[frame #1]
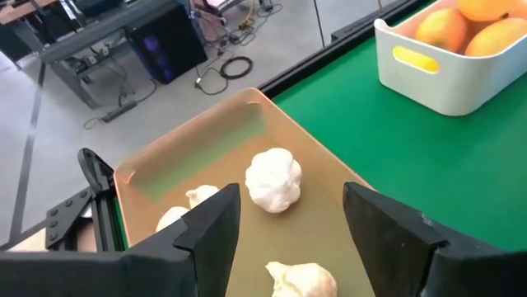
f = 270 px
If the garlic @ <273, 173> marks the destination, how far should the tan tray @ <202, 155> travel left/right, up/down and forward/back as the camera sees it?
8.8 cm to the right / 1.5 cm down / 8.5 cm back
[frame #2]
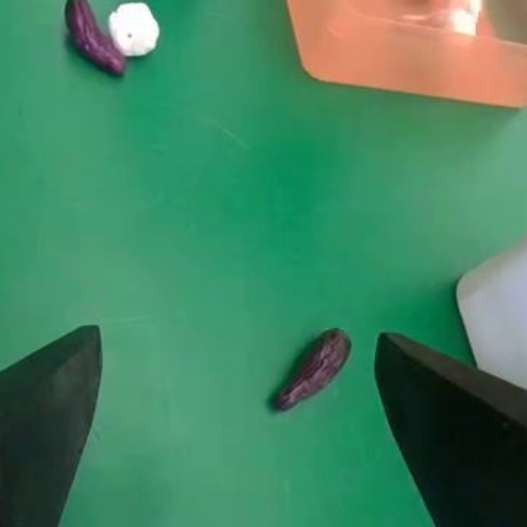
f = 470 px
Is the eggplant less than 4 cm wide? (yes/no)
Yes
